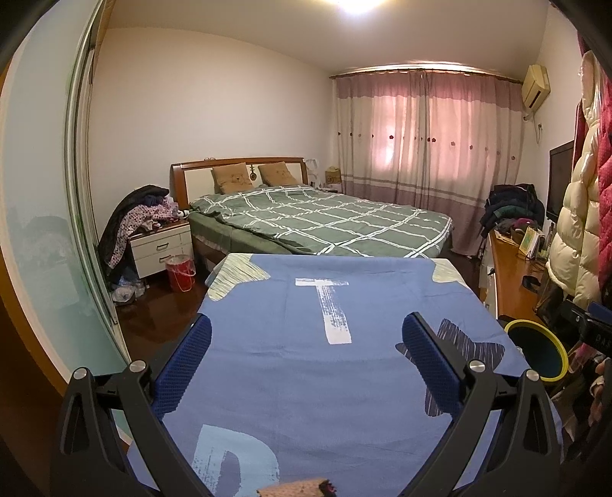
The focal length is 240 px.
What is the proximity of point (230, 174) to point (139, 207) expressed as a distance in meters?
1.11

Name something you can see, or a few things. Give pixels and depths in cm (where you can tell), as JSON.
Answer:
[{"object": "sliding mirror door", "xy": [46, 229]}, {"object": "blue bed cover", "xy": [325, 363], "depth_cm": 33.2}, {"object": "green checked bed", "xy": [317, 218], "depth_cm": 191.4}, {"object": "red bucket", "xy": [179, 273], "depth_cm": 184.3}, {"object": "white nightstand", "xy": [160, 249], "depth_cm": 185.0}]

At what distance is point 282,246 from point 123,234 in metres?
1.45

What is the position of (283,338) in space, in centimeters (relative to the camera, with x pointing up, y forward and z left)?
(-14.7, 38.4, 3.6)

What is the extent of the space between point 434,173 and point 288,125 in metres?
2.22

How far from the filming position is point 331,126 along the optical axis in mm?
3727

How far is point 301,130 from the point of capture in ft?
10.81

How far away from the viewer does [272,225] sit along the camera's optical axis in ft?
5.50

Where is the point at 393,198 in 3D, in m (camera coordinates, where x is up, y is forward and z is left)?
(0.823, 3.357, -1.361)

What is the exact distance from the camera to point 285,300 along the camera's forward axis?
488mm

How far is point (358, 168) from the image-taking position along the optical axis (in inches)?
142.42

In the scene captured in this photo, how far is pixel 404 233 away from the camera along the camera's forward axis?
5.181ft

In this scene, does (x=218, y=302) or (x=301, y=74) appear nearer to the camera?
(x=218, y=302)

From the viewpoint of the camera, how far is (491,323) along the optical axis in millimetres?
382

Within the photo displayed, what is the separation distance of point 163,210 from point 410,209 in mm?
2515

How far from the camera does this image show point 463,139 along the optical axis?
2416mm

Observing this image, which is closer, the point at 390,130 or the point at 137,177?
the point at 137,177

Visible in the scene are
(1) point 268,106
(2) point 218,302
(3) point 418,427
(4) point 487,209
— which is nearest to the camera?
(3) point 418,427
